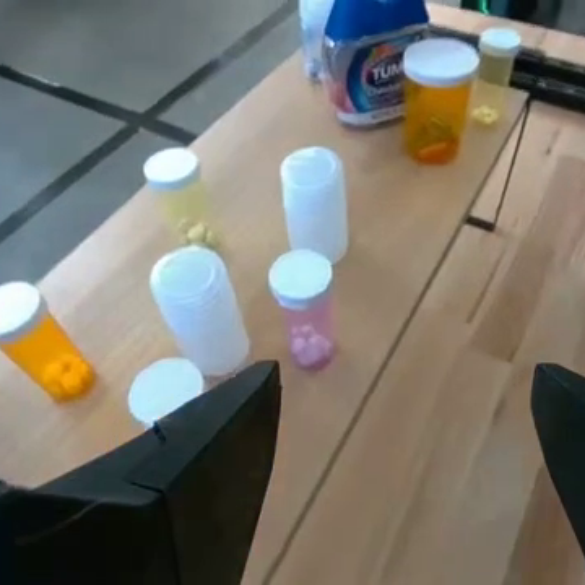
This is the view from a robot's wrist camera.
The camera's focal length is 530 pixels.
If you listed the objects in the order a Hebrew reader scans a line, which comes last, the blue bottle at pixel 374,26 or the small orange bottle at pixel 13,322?
the small orange bottle
If you index the photo as a matrix with rows counted from the top, does the blue bottle at pixel 374,26 sit in a later row than the small orange bottle at pixel 13,322?
no
Scanning the picture right to left like Arabic text, which would you reach first, the small orange bottle at pixel 13,322 or the blue bottle at pixel 374,26?
the blue bottle
Trimming the picture strip by strip from its bottom, does the blue bottle at pixel 374,26 survive longer than the small orange bottle at pixel 13,322?
yes
